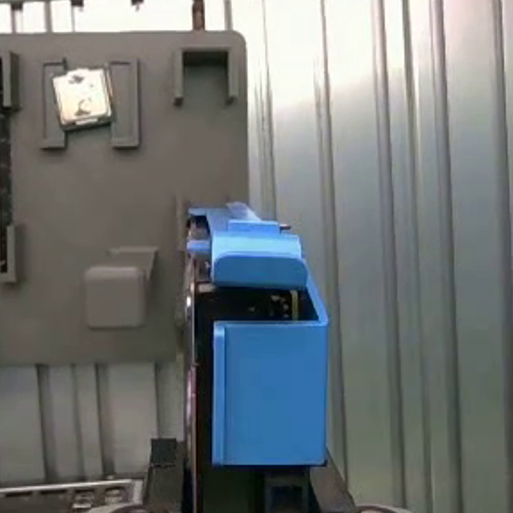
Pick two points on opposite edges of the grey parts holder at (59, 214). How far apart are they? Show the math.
Real size ≈ 21.6 cm
Opposite edges: (86, 34), (93, 362)
Size in pixels = √((93 - 86)² + (362 - 34)²) = 328 px
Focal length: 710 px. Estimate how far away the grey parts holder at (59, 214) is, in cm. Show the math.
Depth = focal length × real size / size in pixels = 710 × 21.6 / 328 = 46.8 cm
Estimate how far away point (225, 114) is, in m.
0.465
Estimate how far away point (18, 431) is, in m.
0.478
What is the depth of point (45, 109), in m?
0.451
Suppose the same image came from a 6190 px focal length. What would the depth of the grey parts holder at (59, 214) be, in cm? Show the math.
Depth = focal length × real size / size in pixels = 6190 × 21.6 / 328 = 407.6 cm
